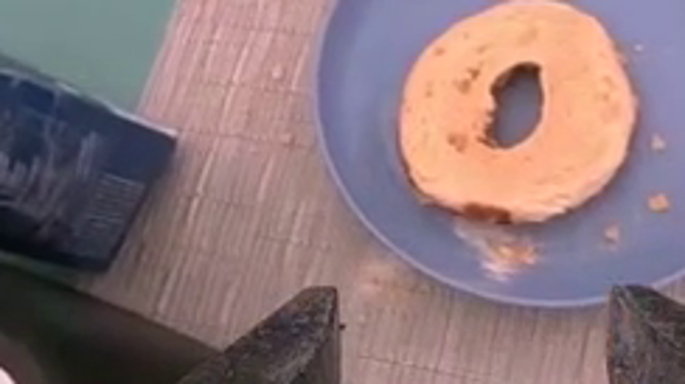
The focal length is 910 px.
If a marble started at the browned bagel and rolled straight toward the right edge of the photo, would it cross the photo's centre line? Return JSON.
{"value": "no"}
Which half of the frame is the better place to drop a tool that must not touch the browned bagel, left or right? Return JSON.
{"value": "left"}
